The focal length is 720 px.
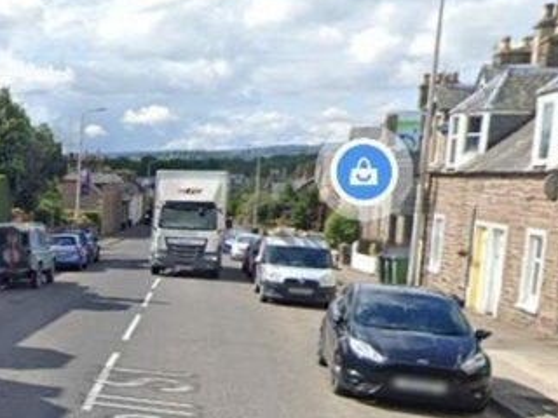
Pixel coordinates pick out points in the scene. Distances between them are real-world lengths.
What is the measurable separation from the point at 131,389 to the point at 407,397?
3.65m

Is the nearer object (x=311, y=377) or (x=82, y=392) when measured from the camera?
(x=82, y=392)

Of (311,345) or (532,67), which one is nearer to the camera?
(311,345)

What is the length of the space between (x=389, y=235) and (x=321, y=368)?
81.2 ft

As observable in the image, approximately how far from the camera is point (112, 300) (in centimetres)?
1920

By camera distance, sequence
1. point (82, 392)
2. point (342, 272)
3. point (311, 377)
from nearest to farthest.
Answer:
point (82, 392) < point (311, 377) < point (342, 272)

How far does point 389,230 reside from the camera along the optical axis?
36.9m

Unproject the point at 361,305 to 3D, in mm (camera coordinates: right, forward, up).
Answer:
(1135, 11625, -1499)

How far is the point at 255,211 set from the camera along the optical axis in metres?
71.8

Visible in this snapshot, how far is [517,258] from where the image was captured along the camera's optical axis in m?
19.8

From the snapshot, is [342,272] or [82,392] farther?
[342,272]

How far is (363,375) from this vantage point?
10180mm

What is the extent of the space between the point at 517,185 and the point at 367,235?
19.6 metres

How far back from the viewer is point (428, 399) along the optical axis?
10176 millimetres

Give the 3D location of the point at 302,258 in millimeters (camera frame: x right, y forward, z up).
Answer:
(500, 21839, -1485)

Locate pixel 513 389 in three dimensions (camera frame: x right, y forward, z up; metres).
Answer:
(3.30, 11.96, -2.73)

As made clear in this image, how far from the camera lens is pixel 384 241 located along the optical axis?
37370 mm

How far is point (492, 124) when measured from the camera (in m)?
24.7

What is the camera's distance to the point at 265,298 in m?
21.2

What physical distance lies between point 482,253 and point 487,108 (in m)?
5.16

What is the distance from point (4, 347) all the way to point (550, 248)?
1233 cm

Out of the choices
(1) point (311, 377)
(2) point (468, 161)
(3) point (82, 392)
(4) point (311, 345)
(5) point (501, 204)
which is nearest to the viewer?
(3) point (82, 392)

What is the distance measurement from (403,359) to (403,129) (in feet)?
86.7
